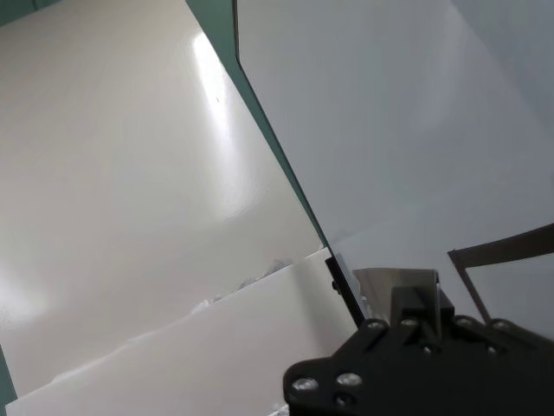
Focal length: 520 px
camera range gap the spot at [172, 196] over the spot at [222, 300]:
0.27 m
the spot at [143, 211] observed depth:
1.46 m
sensor-to-spot at [328, 42] distance:
0.52 m
camera-to-spot at [128, 303] distance:
1.36 m
measured depth of the spot at [23, 297]:
1.39 m
the spot at [132, 338] z-depth:
1.33 m
